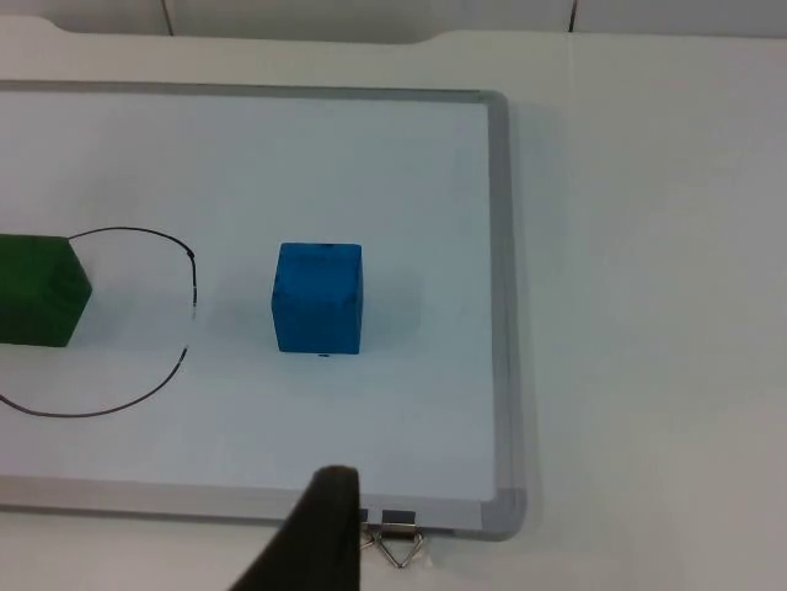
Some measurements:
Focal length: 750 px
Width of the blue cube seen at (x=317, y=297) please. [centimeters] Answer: 5.1 centimeters wide.
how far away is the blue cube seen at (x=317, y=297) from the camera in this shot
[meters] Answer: 0.426 meters.
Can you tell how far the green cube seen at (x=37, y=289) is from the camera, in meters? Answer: Roughly 0.445 meters from the viewpoint.
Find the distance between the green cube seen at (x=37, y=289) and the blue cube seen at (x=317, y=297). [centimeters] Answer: Somewhere around 16.7 centimeters.
